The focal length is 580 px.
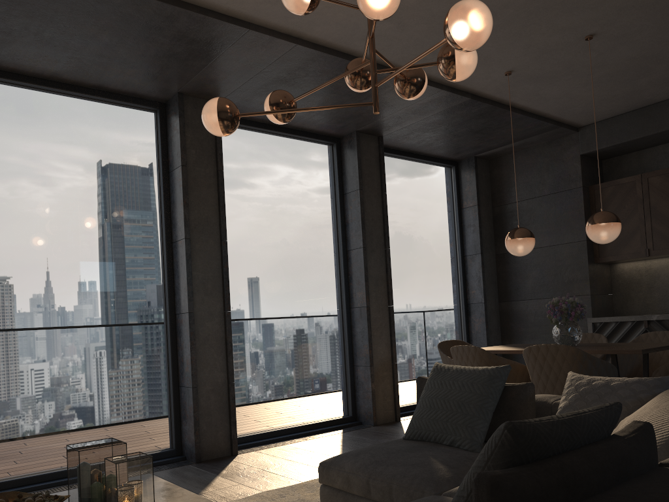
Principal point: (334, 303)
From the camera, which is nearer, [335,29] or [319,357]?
[335,29]

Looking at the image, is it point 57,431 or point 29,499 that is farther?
point 57,431

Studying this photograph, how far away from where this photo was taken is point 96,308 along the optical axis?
448 centimetres

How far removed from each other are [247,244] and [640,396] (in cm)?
371

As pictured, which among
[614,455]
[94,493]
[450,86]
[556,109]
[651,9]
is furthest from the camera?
[556,109]

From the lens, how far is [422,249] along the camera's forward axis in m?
6.83

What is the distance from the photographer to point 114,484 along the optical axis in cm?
230

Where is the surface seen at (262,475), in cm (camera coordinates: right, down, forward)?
(-51, 122, 410)

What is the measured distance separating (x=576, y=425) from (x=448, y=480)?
1.08 meters

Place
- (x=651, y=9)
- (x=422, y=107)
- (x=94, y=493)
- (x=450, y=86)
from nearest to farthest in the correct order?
(x=94, y=493), (x=651, y=9), (x=450, y=86), (x=422, y=107)

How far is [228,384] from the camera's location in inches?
190

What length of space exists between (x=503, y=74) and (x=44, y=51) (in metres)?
3.53

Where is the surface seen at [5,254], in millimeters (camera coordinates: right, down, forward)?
(-2352, -353, 4126)

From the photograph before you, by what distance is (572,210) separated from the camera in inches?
254

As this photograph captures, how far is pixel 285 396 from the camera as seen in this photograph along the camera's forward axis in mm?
5512

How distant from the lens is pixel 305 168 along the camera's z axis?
19.1 ft

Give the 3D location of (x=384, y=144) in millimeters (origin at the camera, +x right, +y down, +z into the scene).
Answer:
(554, -1772, 6400)

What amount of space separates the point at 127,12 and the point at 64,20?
41cm

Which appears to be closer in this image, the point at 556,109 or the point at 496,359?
the point at 496,359

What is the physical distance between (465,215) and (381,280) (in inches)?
73.3

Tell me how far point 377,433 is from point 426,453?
2632 millimetres

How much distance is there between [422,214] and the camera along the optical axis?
6.87 metres

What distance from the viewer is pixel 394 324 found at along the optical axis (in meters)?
6.05
